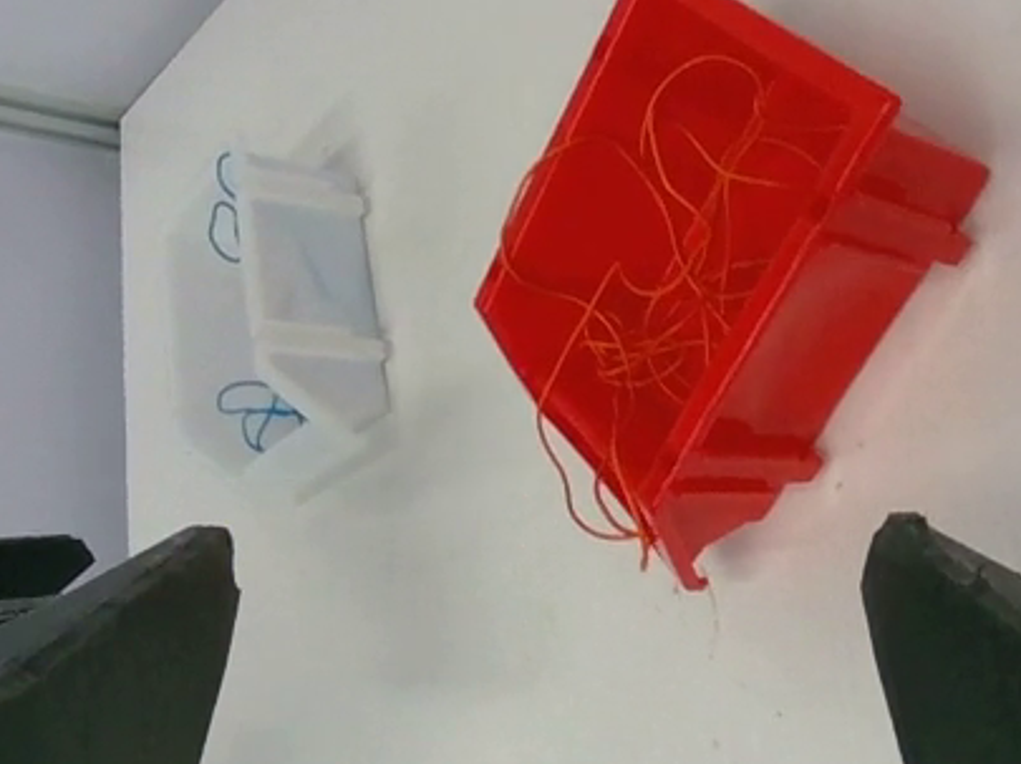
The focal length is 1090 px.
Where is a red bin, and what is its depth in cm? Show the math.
Pixel: (732, 223)
Edge pixels: (535, 168), (851, 380)
Span in pixels = √((851 − 535)² + (380 − 168)²) = 381 px
Physical span ≈ 13.2 cm
Depth = focal length × physical span / span in pixels = 1090 × 13.2 / 381 = 37.8 cm
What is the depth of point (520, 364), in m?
0.42
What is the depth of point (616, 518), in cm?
45.9
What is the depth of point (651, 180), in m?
0.40
